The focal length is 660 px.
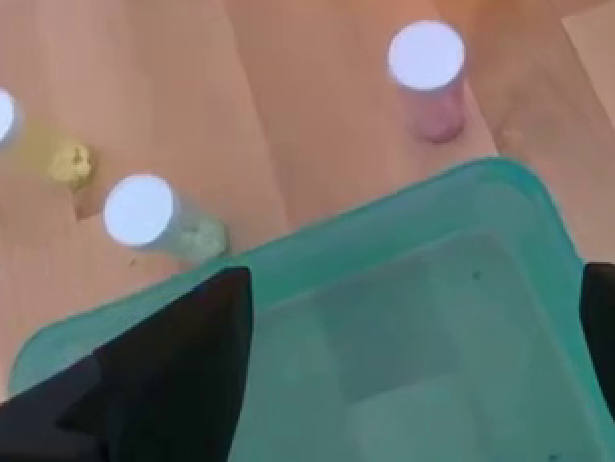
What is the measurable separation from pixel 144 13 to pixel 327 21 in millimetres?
95

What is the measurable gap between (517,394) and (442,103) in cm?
11.4

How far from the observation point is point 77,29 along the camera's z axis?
1.102ft

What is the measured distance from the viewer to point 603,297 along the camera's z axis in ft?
0.314

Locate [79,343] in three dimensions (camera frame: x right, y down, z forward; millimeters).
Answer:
(-76, 38, 231)

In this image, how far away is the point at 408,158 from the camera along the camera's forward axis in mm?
279

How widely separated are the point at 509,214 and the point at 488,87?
0.058 metres

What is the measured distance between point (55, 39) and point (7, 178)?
0.246 ft

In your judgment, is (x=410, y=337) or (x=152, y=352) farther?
(x=410, y=337)

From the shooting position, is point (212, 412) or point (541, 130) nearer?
point (212, 412)

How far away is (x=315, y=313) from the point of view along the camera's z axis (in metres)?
0.274

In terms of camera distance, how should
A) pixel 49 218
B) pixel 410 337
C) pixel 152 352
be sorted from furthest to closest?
pixel 49 218 > pixel 410 337 > pixel 152 352

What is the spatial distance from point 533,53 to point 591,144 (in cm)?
4.8

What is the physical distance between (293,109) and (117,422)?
24.5 cm

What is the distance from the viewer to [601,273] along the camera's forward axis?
0.321 ft

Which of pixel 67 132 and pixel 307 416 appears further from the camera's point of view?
pixel 67 132

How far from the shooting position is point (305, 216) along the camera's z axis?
28.4 centimetres

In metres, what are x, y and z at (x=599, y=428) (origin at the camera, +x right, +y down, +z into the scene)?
(0.109, 0.073, 0.239)

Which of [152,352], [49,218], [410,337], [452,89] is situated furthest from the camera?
[49,218]

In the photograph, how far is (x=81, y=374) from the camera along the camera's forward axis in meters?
0.072

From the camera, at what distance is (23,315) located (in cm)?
30.7

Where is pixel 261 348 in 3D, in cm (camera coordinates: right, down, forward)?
(-1.8, 4.8, 27.7)

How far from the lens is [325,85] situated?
296 millimetres
